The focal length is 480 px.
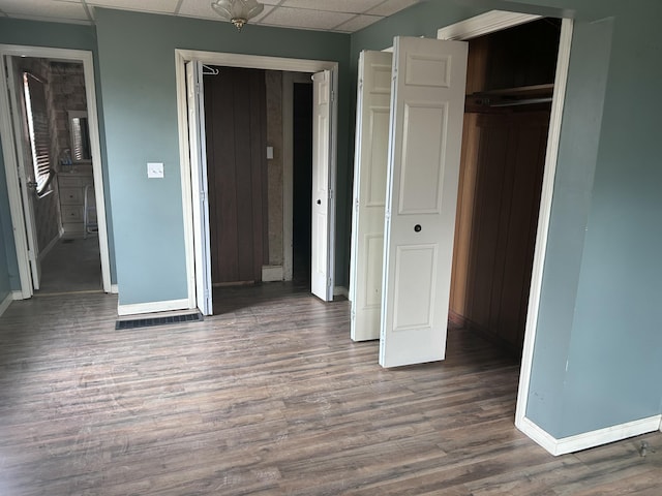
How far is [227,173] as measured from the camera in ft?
16.9

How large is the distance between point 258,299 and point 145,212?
1.40 meters

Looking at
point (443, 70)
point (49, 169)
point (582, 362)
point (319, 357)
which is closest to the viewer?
point (582, 362)

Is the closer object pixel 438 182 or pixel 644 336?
pixel 644 336

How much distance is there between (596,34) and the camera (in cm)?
216

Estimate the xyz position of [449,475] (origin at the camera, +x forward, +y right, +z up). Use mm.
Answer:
(2375, 583, -1123)

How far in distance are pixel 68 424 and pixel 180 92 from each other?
2.72 metres

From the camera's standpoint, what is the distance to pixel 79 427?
270 cm

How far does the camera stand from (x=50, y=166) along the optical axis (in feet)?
24.5

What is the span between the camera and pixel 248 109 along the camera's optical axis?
508cm

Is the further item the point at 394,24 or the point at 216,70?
the point at 216,70

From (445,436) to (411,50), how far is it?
2.30 m

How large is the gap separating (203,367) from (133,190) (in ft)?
5.67

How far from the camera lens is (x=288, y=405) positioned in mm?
2963

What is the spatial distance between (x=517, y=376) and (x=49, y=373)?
3239 millimetres

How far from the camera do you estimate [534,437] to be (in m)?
2.67

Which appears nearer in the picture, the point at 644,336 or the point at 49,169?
the point at 644,336

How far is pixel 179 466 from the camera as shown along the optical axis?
94.3 inches

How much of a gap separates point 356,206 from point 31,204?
11.3 ft

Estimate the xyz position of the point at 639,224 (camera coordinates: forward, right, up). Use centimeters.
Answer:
(239, 153, 12)

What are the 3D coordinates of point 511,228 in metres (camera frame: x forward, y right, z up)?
(3.67, 1.37, 0.15)

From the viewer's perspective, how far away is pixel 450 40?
10.0 feet

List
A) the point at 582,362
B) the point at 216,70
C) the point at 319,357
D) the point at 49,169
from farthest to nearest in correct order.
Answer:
the point at 49,169 → the point at 216,70 → the point at 319,357 → the point at 582,362
